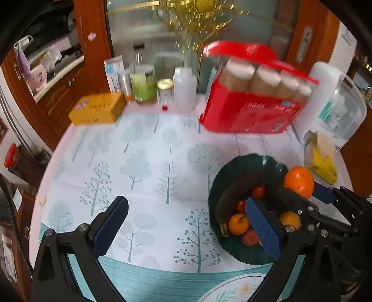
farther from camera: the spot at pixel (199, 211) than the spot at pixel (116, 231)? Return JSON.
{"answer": true}
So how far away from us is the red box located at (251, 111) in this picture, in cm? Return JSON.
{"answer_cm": 28.1}
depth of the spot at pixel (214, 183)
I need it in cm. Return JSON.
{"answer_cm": 26.2}
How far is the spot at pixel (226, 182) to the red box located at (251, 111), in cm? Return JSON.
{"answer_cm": 16.4}
